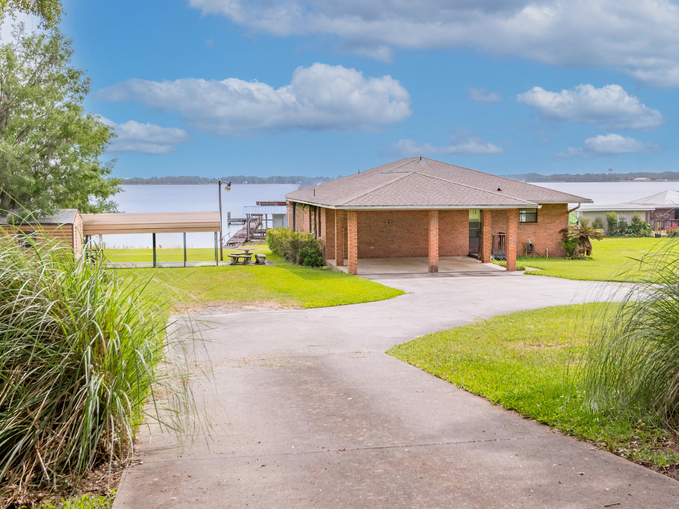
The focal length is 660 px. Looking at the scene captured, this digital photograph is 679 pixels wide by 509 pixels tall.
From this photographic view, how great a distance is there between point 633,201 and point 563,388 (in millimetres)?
47951

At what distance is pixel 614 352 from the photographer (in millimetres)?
5693

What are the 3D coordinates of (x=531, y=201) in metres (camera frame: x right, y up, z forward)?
(7.95, 2.18, 26.69)

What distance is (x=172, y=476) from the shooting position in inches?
185

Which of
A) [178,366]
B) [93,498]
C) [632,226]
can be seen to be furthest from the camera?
[632,226]

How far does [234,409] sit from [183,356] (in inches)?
128

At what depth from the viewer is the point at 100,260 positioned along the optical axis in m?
5.19

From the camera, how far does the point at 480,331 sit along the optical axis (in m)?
11.3

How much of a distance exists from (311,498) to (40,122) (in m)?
30.3

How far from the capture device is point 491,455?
493 centimetres

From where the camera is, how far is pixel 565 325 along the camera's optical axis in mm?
11508

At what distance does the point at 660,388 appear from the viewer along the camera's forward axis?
17.9ft

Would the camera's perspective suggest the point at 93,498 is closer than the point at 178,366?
Yes

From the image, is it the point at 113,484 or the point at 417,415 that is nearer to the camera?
the point at 113,484

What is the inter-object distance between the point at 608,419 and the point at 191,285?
1545cm

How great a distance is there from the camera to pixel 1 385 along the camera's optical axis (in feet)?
14.8

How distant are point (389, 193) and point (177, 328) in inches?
675

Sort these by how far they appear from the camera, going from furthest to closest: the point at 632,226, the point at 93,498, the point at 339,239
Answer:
the point at 632,226
the point at 339,239
the point at 93,498

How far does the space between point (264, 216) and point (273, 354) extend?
58908 mm

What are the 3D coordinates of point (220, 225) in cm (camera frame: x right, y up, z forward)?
(-515, 127, 2912)

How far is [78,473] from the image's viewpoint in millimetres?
4543

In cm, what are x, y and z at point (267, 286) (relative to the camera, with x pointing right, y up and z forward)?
(-207, -91, 1923)
